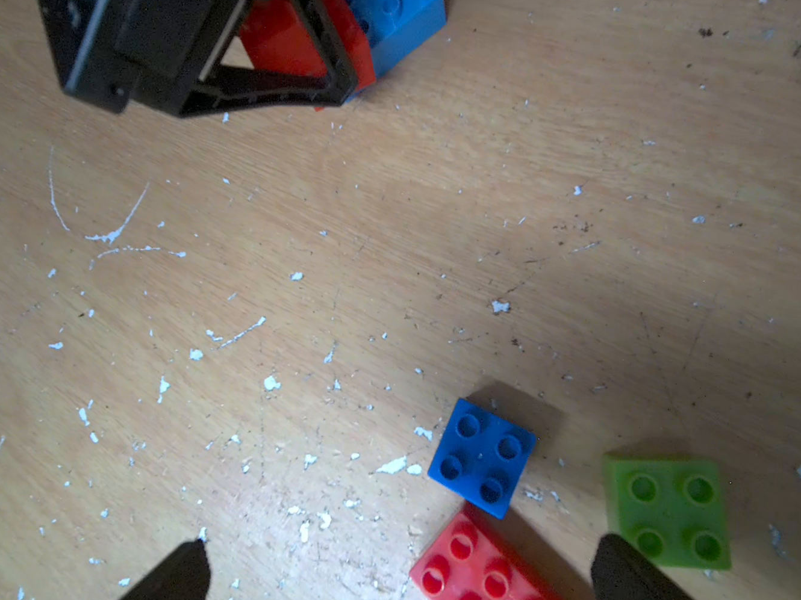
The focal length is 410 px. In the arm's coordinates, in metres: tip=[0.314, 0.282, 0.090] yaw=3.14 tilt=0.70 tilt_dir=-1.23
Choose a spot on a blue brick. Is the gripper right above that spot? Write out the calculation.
Blue brick: pixel (485, 447)
Where the gripper would land: (443, 495)
Offset right in the picture ≈ 0.019 m
Offset up in the picture ≈ 0.020 m
Picture right, in the arm's axes = (cos(yaw), sin(yaw)) = (cos(3.14), sin(3.14)) = (-1.000, 0.002)
Picture up, in the arm's axes = (-sin(yaw), cos(yaw)) = (-0.002, -1.000)
Move = offset right × picture right + offset up × picture up = 0.019 × (-1.000, 0.002) + 0.020 × (-0.002, -1.000) = (-0.019, -0.020) m
New position = tip + move = (0.314, 0.282) + (-0.019, -0.020) = (0.295, 0.262) m
Length of the move = √((-0.019)² + (-0.020)²) = 0.028 m
Lined up (within 0.02 m)? 0.028 ≥ 0.02, so no
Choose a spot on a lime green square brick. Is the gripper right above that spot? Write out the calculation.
Lime green square brick: pixel (666, 502)
Where the gripper would land: (443, 495)
Offset right in the picture ≈ 0.077 m
Offset up in the picture ≈ 0.005 m
Picture right, in the arm's axes = (cos(yaw), sin(yaw)) = (cos(3.14), sin(3.14)) = (-1.000, 0.002)
Picture up, in the arm's axes = (-sin(yaw), cos(yaw)) = (-0.002, -1.000)
Move = offset right × picture right + offset up × picture up = 0.077 × (-1.000, 0.002) + 0.005 × (-0.002, -1.000) = (-0.077, -0.005) m
New position = tip + move = (0.314, 0.282) + (-0.077, -0.005) = (0.237, 0.277) m
Length of the move = √((-0.077)² + (-0.005)²) = 0.077 m
Lined up (within 0.02 m)? 0.077 ≥ 0.02, so no
